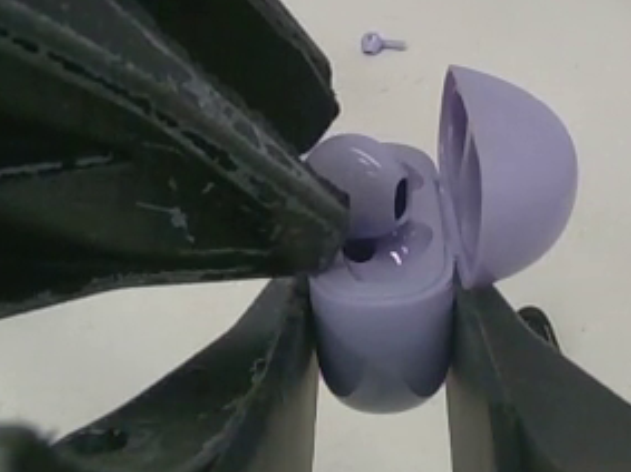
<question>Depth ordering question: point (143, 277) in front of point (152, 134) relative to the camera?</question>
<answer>No</answer>
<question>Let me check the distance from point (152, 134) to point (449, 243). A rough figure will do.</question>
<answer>Roughly 5 cm</answer>
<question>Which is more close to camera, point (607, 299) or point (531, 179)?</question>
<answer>Point (531, 179)</answer>
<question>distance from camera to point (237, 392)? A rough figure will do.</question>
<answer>Roughly 9 cm</answer>
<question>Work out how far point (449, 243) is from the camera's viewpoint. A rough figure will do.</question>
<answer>Roughly 12 cm</answer>
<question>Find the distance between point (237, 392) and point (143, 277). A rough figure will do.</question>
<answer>Roughly 2 cm</answer>
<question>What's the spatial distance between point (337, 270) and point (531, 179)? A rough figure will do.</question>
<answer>Roughly 3 cm</answer>
